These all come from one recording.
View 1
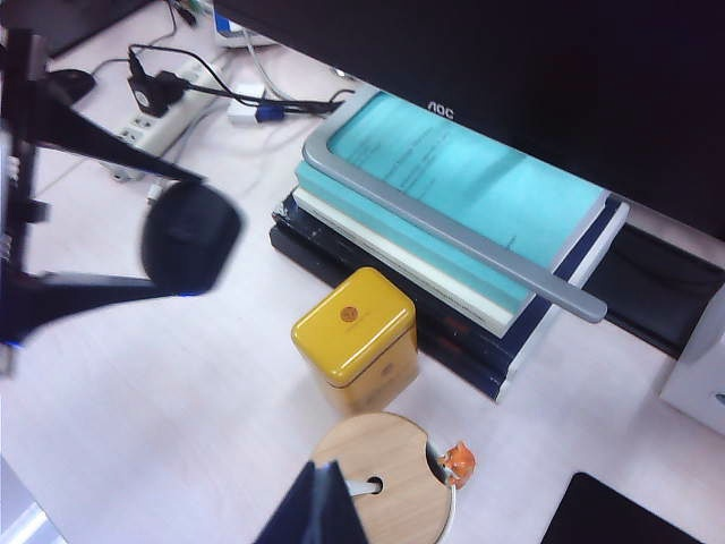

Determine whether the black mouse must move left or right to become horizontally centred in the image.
right
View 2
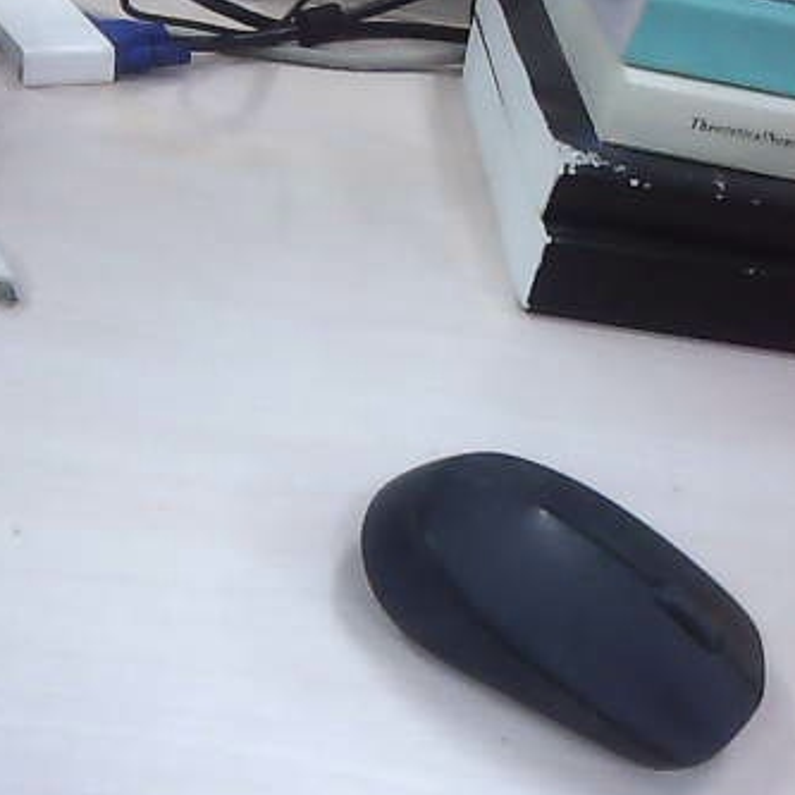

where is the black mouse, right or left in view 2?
right
